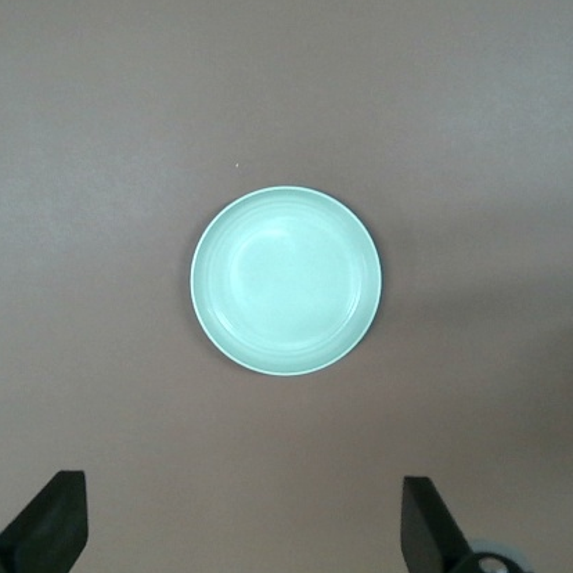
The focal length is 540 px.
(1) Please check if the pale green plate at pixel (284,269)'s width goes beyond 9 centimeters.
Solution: Yes.
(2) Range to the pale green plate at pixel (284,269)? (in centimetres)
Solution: It's 54.1 centimeters away.
